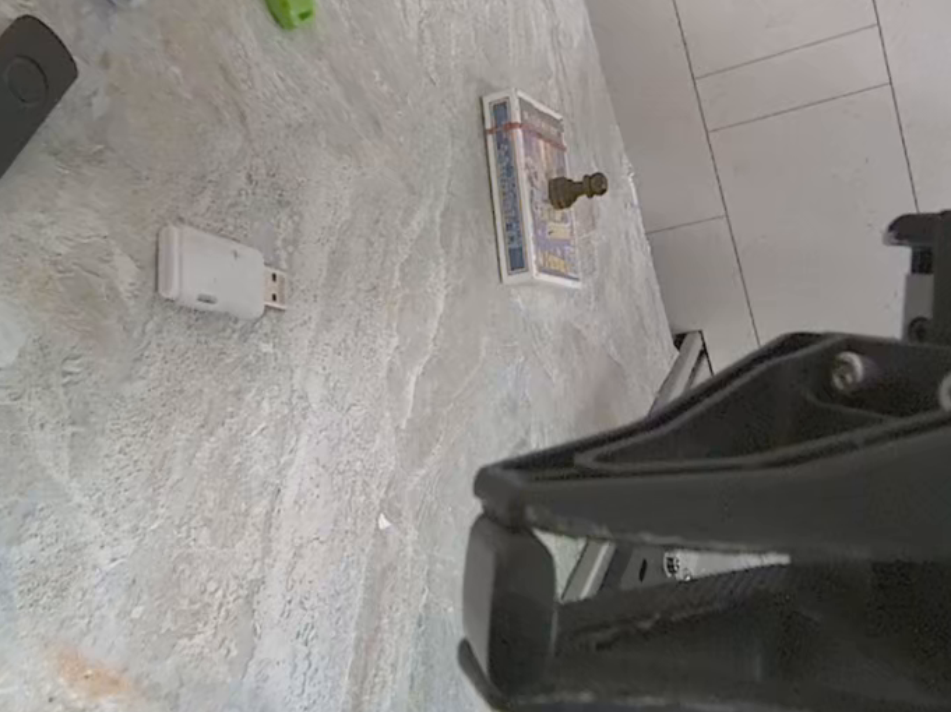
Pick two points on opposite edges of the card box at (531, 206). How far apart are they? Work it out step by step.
True span ≈ 8.4 cm
Endpoints: (518, 92), (541, 282)
Span in the image = √((541 - 518)² + (282 - 92)²) = 191 px
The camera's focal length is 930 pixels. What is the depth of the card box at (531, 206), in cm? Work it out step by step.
Distance = focal length × true span / span in the image = 930 × 8.4 / 191 = 40.9 cm
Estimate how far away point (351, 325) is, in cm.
32.3
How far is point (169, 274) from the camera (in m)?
0.249
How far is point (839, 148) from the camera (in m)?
0.628
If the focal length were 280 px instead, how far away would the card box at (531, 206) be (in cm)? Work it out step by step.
Distance = focal length × true span / span in the image = 280 × 8.4 / 191 = 12.3 cm
